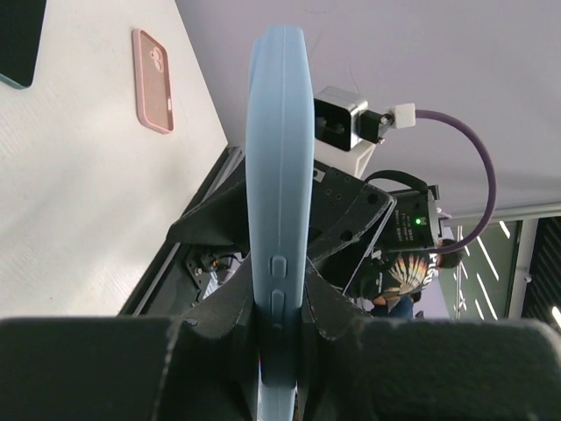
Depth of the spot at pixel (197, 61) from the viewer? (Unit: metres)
0.716 metres

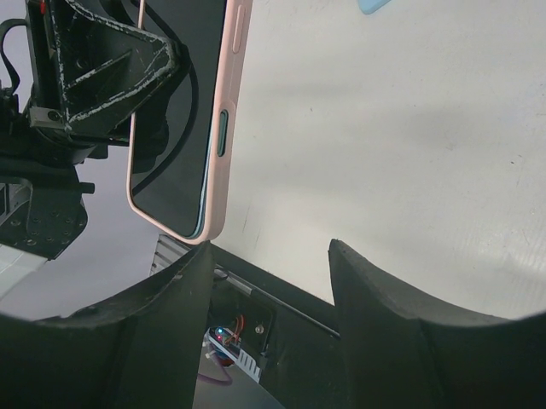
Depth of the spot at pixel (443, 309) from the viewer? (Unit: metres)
0.075 metres

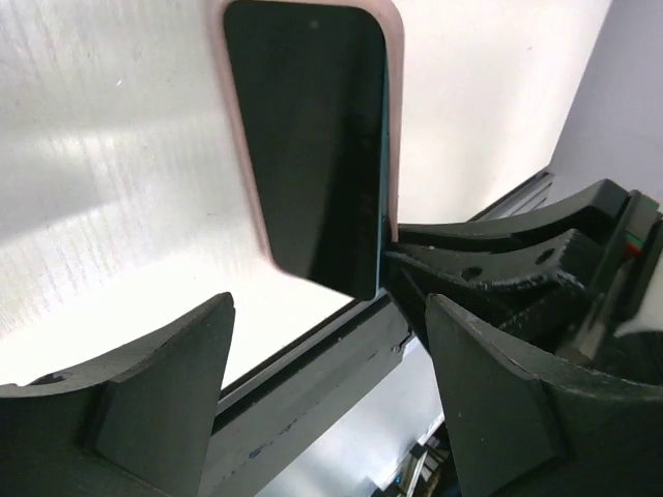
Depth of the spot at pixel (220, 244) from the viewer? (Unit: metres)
0.217 metres

